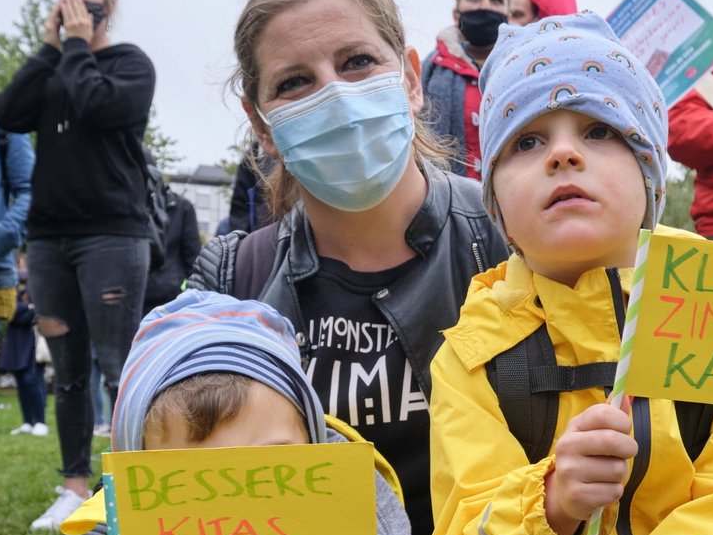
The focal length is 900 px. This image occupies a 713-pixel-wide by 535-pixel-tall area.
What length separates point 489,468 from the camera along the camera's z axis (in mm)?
1420

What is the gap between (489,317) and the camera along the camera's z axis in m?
1.56

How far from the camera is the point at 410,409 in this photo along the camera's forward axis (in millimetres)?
1866

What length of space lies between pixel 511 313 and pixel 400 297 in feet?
1.37

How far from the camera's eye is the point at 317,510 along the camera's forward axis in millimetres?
1185

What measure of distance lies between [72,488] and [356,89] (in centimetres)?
254

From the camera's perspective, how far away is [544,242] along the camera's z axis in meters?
1.45

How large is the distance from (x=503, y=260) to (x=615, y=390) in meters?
0.80

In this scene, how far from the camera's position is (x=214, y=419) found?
1.51 m

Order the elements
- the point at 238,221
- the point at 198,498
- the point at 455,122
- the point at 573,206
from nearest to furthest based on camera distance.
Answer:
1. the point at 198,498
2. the point at 573,206
3. the point at 455,122
4. the point at 238,221

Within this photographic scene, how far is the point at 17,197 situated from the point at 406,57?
2.55m

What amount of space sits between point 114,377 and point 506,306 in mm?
2297

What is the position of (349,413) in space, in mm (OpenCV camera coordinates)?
(-15, 305, 1876)

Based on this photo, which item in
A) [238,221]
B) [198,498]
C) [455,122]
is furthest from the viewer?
[238,221]

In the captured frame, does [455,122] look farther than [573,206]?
Yes

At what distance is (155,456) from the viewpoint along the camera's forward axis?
3.74 feet

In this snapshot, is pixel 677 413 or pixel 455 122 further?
pixel 455 122

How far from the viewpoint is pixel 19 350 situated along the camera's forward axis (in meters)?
9.05

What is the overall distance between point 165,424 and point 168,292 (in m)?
4.42

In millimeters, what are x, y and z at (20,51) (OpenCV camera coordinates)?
(-7711, -4965, 20277)

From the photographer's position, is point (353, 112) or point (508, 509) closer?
point (508, 509)

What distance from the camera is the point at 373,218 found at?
2071mm

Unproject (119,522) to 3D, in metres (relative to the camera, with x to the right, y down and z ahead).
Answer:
(-0.31, 0.33, 1.15)
